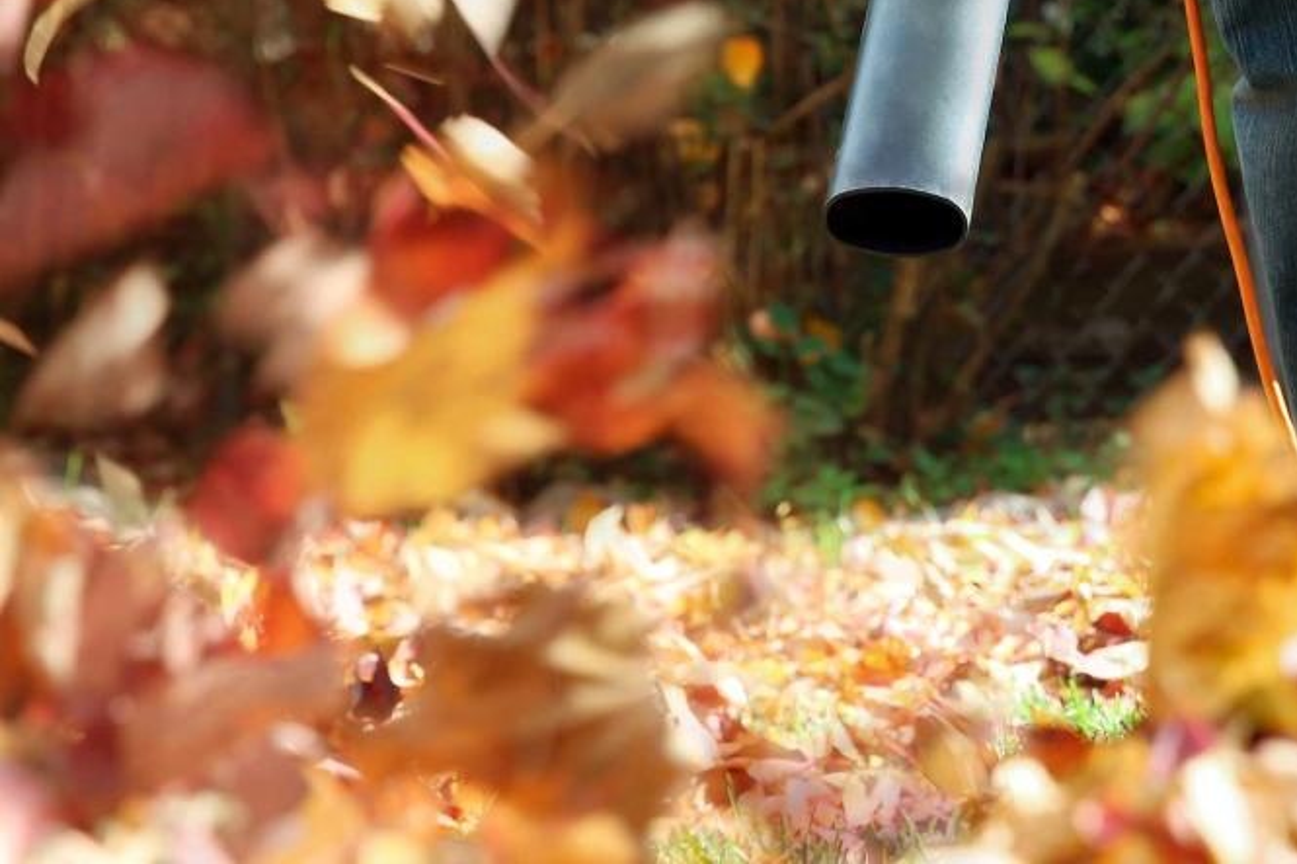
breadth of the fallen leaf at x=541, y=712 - 3.8 in
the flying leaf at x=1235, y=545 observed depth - 40.5 in
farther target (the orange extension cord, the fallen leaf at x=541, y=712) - The orange extension cord
